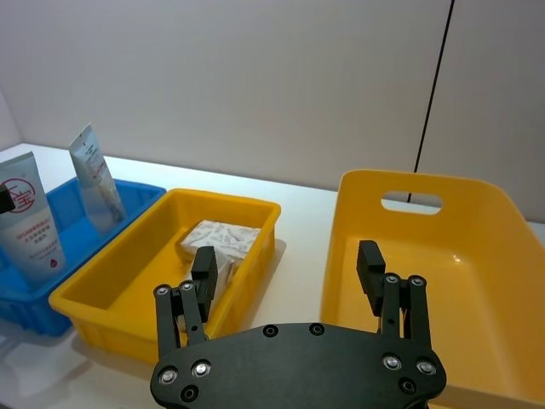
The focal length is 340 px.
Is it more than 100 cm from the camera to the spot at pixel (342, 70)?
No.
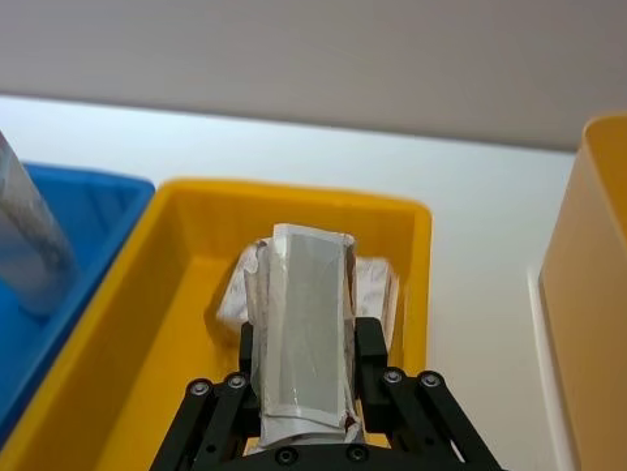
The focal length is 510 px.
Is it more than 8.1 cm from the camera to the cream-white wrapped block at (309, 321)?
Yes.
